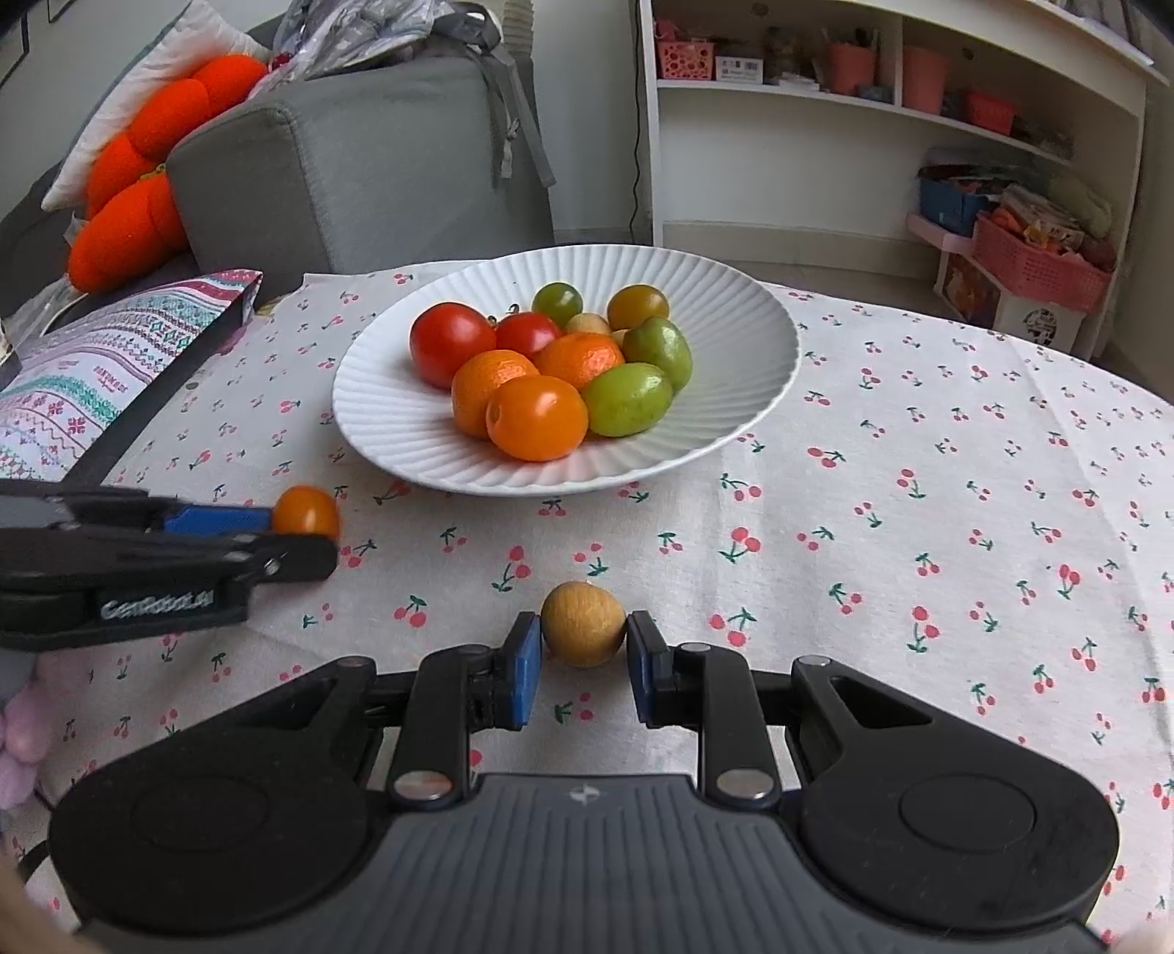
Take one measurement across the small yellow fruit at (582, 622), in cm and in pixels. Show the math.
Physical size ~ 2.2 cm
Edge pixels: (567, 662), (597, 587)
Apparent size = sqrt((597 - 567)**2 + (662 - 587)**2) = 81 px
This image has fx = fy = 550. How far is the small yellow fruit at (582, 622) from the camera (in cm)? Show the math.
Distance from the camera = focal length * physical size / apparent size = 550 * 2.2 / 81 = 14.9 cm
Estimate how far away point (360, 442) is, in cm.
19.3
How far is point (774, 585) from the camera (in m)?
0.187
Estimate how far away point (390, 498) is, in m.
0.236
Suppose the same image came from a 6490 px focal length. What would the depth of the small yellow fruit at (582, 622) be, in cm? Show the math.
Distance from the camera = focal length * physical size / apparent size = 6490 * 2.2 / 81 = 176.3 cm
